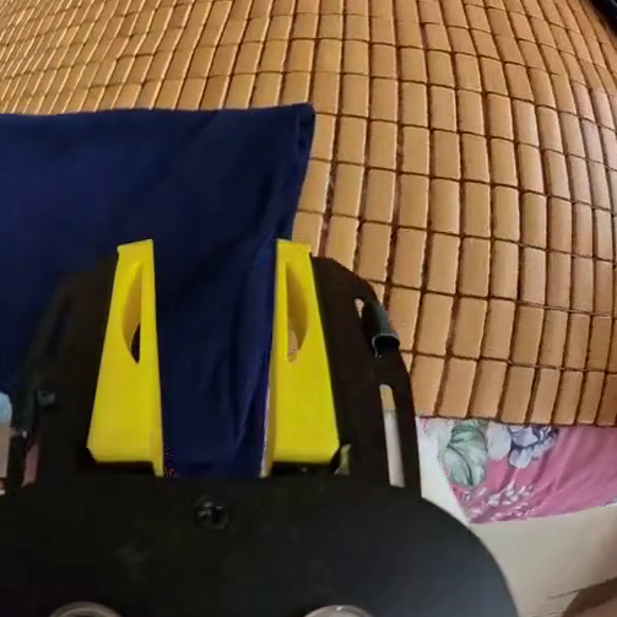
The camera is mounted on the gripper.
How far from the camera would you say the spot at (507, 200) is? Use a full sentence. The range from the camera to the spot at (507, 200) is 222 mm.
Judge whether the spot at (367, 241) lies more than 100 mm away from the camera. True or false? True.
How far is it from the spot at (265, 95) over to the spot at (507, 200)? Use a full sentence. Measured in 3D, the distance from the spot at (265, 95) to the spot at (507, 200) is 199 mm.
